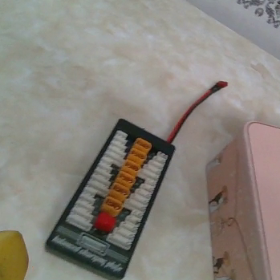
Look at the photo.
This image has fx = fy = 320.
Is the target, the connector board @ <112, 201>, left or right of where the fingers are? Left.
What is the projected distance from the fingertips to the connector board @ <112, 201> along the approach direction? 149 millimetres.
